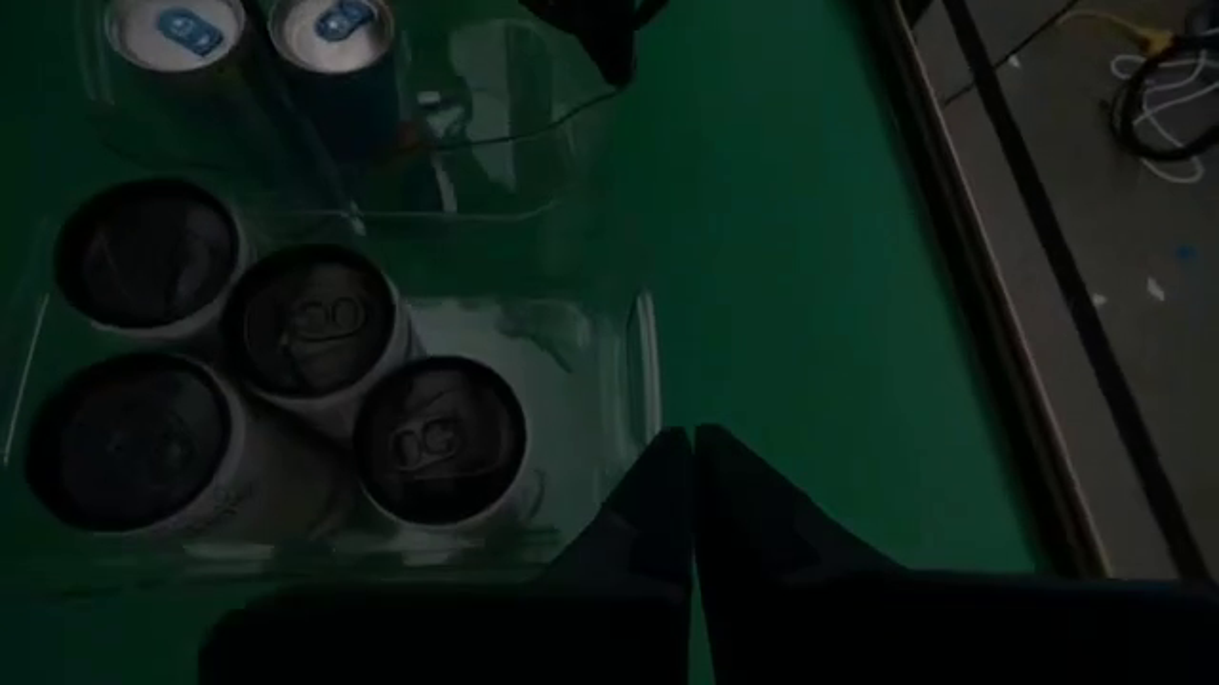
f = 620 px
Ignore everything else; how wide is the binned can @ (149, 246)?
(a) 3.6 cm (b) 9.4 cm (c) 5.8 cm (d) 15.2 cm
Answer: (c) 5.8 cm
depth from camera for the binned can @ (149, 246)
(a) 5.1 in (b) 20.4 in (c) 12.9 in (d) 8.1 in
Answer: (d) 8.1 in
